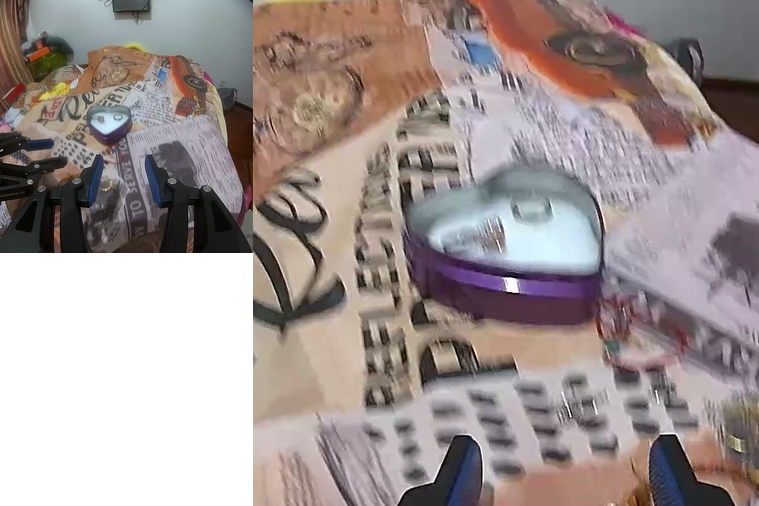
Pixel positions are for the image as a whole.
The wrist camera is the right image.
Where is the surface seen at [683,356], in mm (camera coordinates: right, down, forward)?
(80, 46, 190)

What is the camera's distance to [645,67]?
2.110 ft

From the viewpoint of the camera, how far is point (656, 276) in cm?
23.6

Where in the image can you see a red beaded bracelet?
(634,331)

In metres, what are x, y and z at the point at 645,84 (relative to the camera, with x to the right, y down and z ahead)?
(0.195, -0.255, 0.616)

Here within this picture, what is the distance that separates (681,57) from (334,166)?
150.0cm

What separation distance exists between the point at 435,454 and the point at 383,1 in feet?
2.679

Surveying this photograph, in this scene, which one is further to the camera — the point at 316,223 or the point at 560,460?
the point at 316,223

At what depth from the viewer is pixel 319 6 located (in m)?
0.642

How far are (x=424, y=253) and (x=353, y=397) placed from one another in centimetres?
7.3

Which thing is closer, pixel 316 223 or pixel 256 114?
pixel 316 223

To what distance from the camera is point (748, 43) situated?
1.775 metres

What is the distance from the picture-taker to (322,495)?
143 mm

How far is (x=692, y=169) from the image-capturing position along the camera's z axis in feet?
1.075

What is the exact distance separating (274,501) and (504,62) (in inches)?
23.17

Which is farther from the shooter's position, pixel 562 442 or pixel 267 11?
pixel 267 11

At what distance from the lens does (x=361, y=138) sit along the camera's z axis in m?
0.364

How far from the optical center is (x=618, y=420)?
0.539 ft
